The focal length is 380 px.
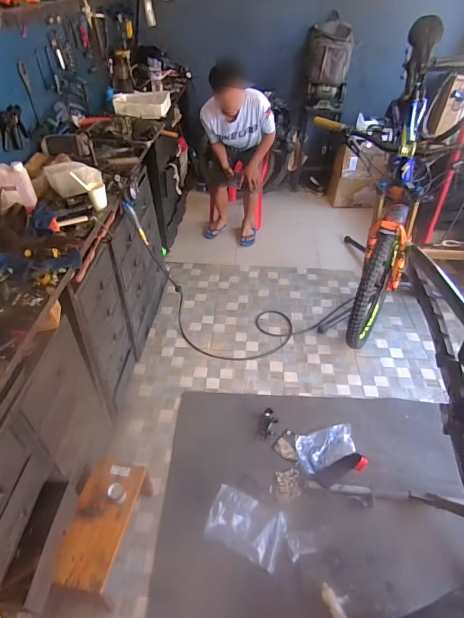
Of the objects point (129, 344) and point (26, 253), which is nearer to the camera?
point (26, 253)

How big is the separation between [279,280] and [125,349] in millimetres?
1188

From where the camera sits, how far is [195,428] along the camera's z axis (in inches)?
72.63

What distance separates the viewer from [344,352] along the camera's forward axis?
2181 mm

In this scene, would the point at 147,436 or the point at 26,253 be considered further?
the point at 147,436

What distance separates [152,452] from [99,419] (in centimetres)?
29.6

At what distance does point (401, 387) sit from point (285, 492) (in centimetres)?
87.6

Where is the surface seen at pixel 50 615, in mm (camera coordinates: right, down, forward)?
(-624, 1052, 1316)

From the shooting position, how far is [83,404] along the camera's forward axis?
4.725 ft

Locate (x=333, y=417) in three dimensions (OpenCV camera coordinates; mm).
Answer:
(507, 539, 1913)

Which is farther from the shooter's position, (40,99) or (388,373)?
(388,373)

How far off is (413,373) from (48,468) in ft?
5.91

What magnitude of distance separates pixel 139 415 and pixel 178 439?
256mm

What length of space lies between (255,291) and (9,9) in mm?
1803

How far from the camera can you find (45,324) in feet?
3.64

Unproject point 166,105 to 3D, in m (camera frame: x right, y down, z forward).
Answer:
(-0.417, -1.307, 2.454)

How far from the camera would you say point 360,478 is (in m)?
1.60

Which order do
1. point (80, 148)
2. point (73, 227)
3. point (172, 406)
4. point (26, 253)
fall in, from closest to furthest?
point (26, 253) < point (73, 227) < point (80, 148) < point (172, 406)

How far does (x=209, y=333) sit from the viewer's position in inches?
90.59

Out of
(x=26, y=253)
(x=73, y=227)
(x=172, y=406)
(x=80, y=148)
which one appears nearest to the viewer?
(x=26, y=253)

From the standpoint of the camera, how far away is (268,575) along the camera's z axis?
1340 mm

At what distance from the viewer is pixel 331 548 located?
4.673 ft

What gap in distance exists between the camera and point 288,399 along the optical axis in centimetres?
194.4
